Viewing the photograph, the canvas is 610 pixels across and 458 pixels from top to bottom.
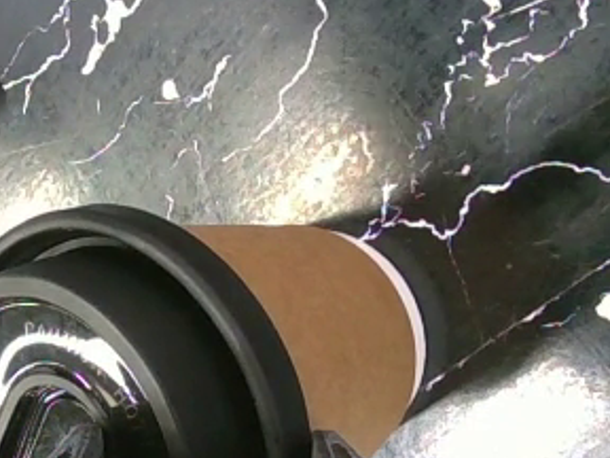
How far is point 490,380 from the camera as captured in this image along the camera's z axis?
8.27 inches

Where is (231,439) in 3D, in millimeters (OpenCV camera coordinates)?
(-12, 34, 132)

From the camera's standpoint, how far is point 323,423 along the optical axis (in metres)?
0.16

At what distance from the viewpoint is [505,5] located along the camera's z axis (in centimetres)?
20.1

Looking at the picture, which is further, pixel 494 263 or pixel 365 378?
pixel 494 263

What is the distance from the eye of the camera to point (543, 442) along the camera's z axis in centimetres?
20.5

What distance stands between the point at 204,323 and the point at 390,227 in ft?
0.30

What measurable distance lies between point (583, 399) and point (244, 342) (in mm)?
102

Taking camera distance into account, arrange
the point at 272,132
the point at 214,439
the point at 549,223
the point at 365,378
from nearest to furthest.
1. the point at 214,439
2. the point at 365,378
3. the point at 549,223
4. the point at 272,132

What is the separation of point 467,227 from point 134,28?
119 mm

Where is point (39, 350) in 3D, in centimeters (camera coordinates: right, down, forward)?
(-4.8, 2.2, 14.4)

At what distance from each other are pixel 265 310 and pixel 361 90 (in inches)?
3.57

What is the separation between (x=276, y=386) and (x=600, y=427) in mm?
100

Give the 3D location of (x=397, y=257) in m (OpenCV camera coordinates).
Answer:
(0.023, 0.008, 0.220)

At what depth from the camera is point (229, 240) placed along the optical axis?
0.16 m

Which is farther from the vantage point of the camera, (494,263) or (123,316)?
(494,263)

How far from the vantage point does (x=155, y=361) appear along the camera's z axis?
129mm

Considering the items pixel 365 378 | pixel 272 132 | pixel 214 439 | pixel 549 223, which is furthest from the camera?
pixel 272 132

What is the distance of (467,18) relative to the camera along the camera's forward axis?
0.20m

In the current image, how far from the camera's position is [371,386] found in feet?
0.59

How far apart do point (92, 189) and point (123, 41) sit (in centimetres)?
4.8

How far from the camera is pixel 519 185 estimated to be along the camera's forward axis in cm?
20.2
